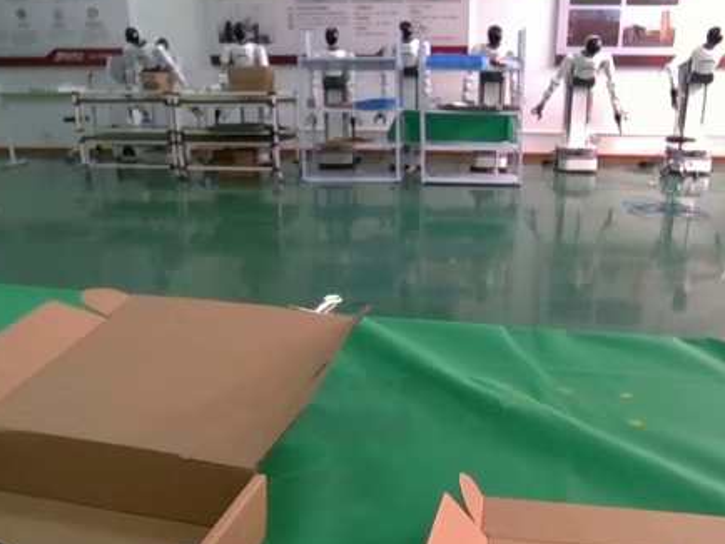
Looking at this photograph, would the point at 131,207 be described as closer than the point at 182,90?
Yes

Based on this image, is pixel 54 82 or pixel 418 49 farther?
pixel 54 82

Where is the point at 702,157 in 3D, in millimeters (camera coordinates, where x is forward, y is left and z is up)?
(4819, -2582, 872)

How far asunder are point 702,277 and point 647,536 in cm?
291.5

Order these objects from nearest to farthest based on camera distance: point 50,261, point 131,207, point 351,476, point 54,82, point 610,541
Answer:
1. point 610,541
2. point 351,476
3. point 50,261
4. point 131,207
5. point 54,82

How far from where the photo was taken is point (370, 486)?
49.6 cm

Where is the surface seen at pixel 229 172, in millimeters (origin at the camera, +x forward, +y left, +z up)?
(5687, 1117, 839)

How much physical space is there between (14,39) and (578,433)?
22.244ft

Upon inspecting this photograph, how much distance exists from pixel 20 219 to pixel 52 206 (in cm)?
37.9

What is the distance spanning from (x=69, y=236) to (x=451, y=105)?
2738 millimetres

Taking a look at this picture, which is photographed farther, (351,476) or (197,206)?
(197,206)

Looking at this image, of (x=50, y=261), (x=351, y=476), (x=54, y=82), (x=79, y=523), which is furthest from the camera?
(x=54, y=82)

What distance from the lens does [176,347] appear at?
59.7 cm

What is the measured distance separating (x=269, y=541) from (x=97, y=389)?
0.20m

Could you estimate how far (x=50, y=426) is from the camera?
49.3 centimetres

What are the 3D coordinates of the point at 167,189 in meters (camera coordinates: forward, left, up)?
(5.149, 1.480, 0.629)

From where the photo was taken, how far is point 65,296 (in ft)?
3.09

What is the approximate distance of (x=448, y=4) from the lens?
5.45 meters

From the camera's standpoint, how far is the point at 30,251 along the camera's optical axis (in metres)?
3.69

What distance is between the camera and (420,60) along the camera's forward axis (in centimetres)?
494.4

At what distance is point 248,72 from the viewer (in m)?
5.13

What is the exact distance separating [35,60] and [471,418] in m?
6.57

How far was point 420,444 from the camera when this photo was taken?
55.3cm
